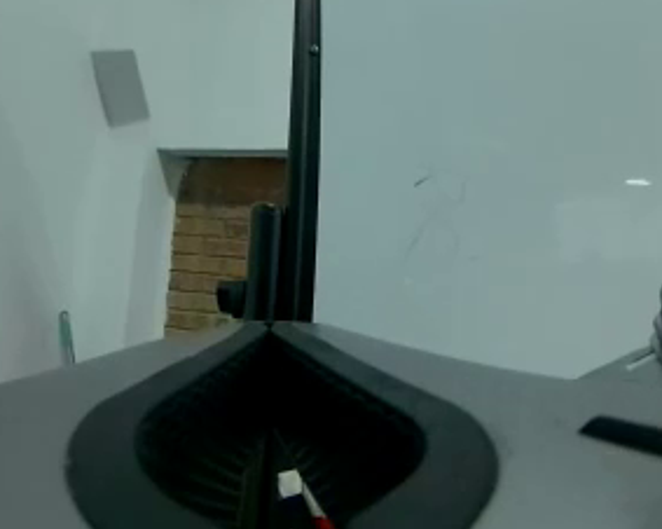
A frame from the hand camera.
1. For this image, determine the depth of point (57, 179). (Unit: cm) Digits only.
66.8
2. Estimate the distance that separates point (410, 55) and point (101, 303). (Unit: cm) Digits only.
93.4
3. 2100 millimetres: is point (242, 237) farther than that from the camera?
no
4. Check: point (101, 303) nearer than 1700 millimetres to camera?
yes
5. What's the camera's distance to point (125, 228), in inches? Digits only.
32.9
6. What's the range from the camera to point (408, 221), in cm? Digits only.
21.8
